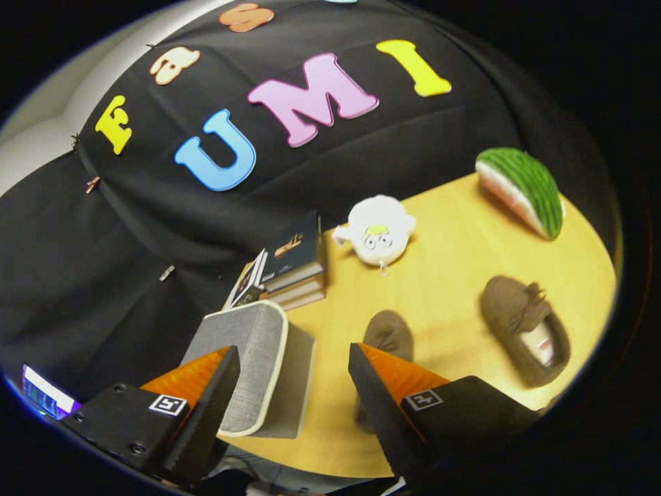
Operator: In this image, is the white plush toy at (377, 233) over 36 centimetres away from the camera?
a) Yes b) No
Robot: a
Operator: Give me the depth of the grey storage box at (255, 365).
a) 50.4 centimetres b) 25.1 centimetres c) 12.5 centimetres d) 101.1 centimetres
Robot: b
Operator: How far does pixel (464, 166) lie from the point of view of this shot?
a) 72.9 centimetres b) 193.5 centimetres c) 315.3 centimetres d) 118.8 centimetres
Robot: a
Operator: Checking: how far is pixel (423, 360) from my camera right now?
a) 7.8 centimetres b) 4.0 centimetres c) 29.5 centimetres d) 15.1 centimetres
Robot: c
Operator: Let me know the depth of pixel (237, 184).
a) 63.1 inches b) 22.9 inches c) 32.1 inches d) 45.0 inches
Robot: c
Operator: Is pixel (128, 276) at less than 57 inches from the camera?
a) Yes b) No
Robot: a
